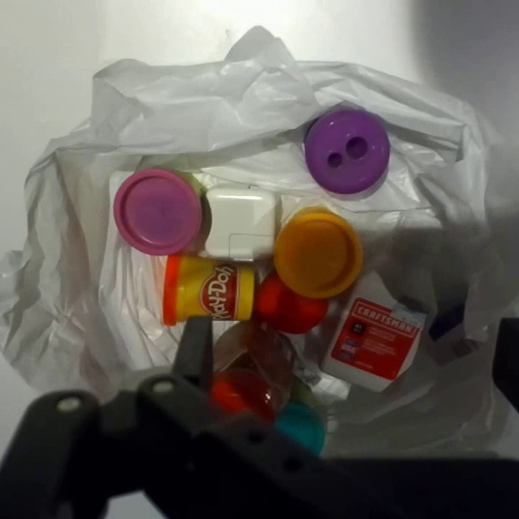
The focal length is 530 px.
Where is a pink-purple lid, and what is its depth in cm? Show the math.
Pixel: (156, 204)
Edge pixels: (113, 211), (201, 211)
Span in pixels = 201 - 113 = 88 px
Physical span ~ 5.1 cm
Distance from the camera = focal length * physical span / span in pixels = 530 * 5.1 / 88 = 30.7 cm
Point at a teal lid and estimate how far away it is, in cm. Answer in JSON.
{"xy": [300, 424], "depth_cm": 32.1}
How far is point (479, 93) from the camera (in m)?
0.320
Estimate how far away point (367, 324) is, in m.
0.331
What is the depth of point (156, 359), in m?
0.370
